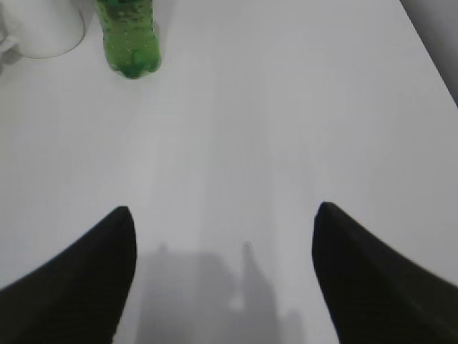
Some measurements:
Of the white mug and the green bottle, the one the claw is nearest to is the green bottle.
